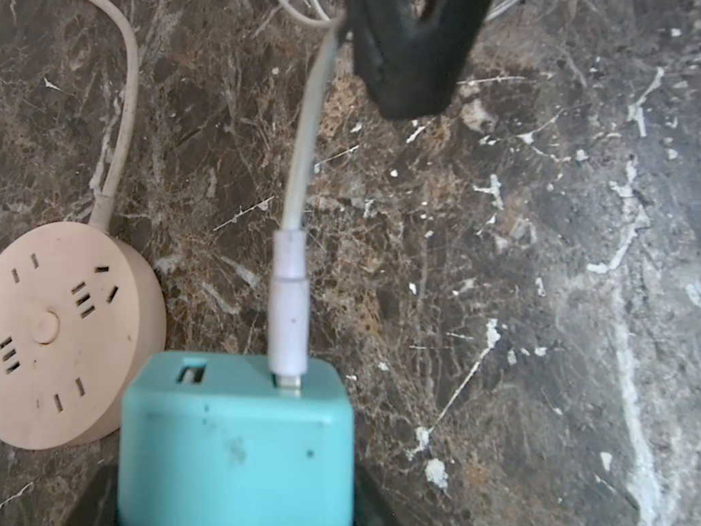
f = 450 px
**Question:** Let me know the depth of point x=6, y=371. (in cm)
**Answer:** 18.7cm

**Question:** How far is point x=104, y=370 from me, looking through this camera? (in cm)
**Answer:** 18.5cm

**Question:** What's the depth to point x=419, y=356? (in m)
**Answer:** 0.209m

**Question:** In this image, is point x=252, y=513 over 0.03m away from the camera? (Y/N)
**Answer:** Y

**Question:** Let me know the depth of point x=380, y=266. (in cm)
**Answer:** 21.8cm

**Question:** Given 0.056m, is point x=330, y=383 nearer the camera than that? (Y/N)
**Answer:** N

